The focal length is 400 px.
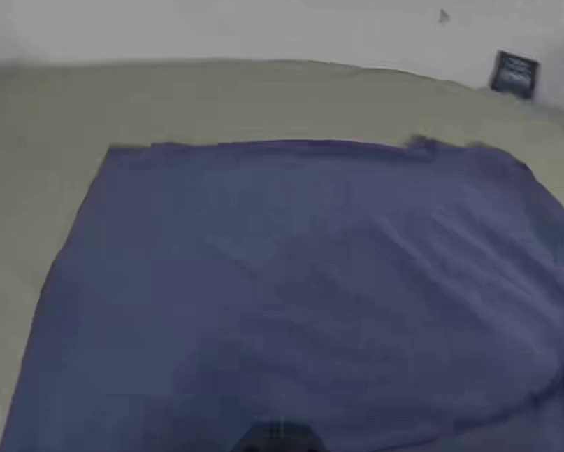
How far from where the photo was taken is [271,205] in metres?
0.445

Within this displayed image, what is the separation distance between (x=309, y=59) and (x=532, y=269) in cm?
89.7

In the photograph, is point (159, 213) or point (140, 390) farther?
point (159, 213)

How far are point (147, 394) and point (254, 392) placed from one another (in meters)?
0.079

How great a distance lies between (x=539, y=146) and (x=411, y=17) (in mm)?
553

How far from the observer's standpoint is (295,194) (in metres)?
0.462

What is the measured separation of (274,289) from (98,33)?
1.032 meters

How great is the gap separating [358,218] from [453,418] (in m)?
0.237

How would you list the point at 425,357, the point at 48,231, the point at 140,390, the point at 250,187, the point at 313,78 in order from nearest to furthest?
the point at 140,390, the point at 425,357, the point at 48,231, the point at 250,187, the point at 313,78

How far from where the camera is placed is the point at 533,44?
1.049 meters

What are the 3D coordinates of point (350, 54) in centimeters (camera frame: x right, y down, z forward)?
(19.6, -50.2, 108.1)

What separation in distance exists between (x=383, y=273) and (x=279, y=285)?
10.2cm

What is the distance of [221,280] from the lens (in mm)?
352

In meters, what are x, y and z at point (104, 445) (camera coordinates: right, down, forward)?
(-0.121, 0.146, 0.223)

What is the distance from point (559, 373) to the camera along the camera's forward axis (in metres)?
0.287

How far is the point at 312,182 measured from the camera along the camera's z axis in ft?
1.576

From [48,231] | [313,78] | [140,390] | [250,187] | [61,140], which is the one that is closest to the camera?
[140,390]

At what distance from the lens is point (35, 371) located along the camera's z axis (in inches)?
10.28

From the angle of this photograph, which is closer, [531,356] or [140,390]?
[140,390]

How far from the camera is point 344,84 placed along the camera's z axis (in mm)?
882

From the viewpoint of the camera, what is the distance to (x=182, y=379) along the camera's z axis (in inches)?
10.74

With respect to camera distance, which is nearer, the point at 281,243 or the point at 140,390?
the point at 140,390

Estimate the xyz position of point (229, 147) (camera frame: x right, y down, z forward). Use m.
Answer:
(-0.072, -0.110, 0.542)
